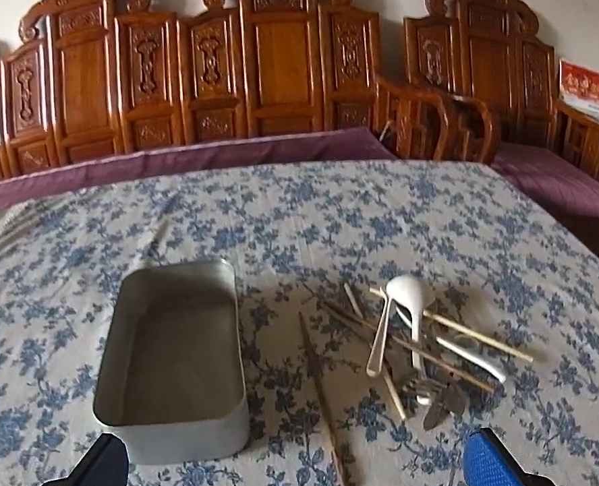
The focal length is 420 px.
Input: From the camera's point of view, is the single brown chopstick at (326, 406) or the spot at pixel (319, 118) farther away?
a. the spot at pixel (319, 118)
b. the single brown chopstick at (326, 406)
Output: a
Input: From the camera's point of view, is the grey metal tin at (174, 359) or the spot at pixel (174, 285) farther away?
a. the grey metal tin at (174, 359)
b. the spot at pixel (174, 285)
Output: b
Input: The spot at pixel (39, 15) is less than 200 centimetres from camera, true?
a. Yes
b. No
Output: a
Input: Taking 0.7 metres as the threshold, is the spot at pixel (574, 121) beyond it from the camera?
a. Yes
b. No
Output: a
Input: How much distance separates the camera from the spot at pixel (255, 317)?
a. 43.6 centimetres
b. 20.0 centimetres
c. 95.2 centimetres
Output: a
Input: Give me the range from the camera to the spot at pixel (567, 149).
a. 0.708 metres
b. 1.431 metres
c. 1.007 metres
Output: b
